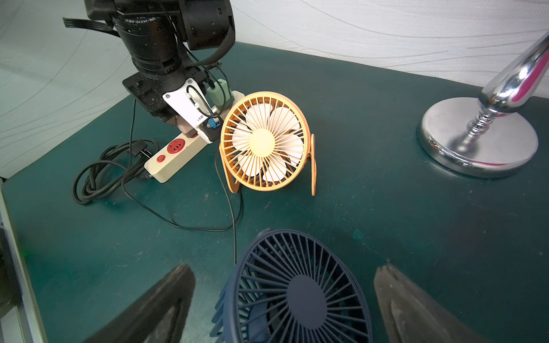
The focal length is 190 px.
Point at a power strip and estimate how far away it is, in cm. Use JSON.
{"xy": [181, 149], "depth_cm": 39.1}
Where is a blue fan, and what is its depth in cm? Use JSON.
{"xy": [292, 297], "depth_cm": 15.8}
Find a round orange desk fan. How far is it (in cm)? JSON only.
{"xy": [267, 139], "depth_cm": 28.3}
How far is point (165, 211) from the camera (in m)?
0.344
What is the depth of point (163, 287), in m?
0.085
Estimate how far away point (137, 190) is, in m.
0.383
